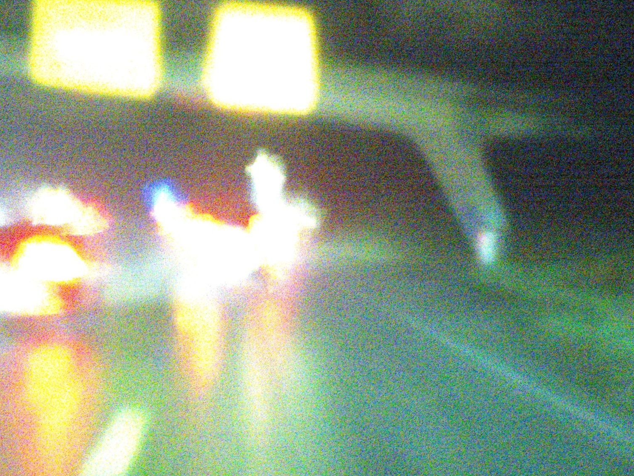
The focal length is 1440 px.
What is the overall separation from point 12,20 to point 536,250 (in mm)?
17075

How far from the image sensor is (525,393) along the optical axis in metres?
12.5

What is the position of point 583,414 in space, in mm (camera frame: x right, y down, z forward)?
(2068, 1357, 11160)

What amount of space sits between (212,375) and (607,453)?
3771 centimetres

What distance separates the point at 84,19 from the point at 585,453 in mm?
36531

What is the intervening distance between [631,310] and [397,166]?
26389 mm

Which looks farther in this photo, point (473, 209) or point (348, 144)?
point (473, 209)

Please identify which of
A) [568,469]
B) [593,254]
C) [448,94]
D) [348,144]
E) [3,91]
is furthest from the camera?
[448,94]

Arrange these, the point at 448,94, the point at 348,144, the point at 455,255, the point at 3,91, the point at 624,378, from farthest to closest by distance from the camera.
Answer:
the point at 455,255 > the point at 448,94 > the point at 348,144 > the point at 3,91 > the point at 624,378

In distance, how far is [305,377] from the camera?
4708 cm

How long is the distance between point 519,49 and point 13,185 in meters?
15.9

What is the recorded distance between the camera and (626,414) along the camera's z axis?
11.0 m

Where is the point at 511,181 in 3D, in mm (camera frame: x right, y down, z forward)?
(7096, -2035, 52396)

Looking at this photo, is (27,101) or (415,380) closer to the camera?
(415,380)

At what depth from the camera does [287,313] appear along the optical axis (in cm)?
4677

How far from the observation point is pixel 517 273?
1487 inches

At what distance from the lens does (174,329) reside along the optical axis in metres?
45.2

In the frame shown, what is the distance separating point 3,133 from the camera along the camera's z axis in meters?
43.6

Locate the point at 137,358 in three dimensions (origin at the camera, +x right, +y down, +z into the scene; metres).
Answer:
(-5.63, 3.75, 45.10)

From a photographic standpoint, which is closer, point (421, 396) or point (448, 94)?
point (421, 396)

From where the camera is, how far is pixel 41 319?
17487 millimetres

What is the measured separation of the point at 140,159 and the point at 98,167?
135 cm

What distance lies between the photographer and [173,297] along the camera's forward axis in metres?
45.0
